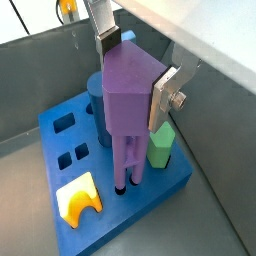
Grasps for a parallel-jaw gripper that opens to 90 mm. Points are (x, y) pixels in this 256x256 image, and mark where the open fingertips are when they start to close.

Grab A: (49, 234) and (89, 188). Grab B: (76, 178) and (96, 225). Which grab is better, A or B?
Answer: B

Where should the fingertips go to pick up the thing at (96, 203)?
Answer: [[54, 215], [107, 187]]

